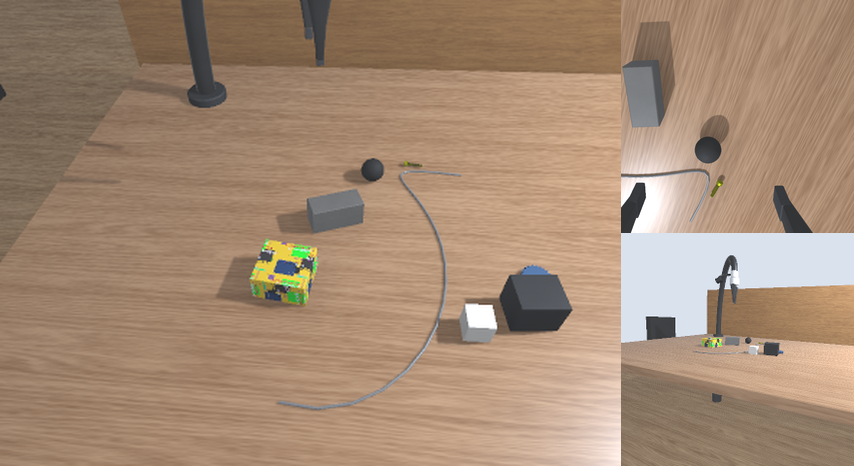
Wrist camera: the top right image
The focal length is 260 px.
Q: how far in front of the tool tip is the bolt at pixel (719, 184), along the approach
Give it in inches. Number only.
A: 10.1
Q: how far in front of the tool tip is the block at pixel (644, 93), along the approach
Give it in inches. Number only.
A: 8.4
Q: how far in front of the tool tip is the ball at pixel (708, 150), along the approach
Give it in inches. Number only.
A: 8.8
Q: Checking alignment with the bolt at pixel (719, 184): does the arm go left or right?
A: right
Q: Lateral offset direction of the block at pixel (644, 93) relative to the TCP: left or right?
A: left
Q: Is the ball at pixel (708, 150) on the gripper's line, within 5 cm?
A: no
